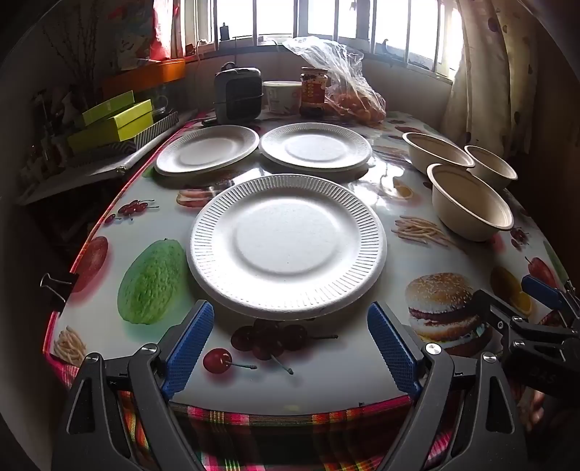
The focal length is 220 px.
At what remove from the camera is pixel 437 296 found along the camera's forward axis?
0.153 m

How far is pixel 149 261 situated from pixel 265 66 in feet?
2.507

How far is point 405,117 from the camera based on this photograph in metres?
0.581

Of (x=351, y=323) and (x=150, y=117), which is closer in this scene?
(x=351, y=323)

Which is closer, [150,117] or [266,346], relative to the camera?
[266,346]

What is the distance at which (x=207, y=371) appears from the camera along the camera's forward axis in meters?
0.118

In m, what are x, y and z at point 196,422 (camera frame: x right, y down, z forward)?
(-0.057, 0.110, 0.095)

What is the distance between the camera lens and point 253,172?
0.284m

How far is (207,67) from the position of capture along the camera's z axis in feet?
1.885

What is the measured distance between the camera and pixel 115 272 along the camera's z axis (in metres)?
0.169

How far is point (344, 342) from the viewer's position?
13.3 cm

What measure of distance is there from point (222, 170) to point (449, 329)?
317 millimetres

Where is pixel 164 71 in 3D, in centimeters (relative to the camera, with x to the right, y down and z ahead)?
(-37.3, -51.8, 44.0)

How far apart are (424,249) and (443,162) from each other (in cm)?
14.7

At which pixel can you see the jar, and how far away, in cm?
(313, 90), 43.8 cm

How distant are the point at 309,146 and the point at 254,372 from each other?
32.3 centimetres

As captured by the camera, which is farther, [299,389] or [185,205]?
[185,205]

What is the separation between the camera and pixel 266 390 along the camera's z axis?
0.112 m
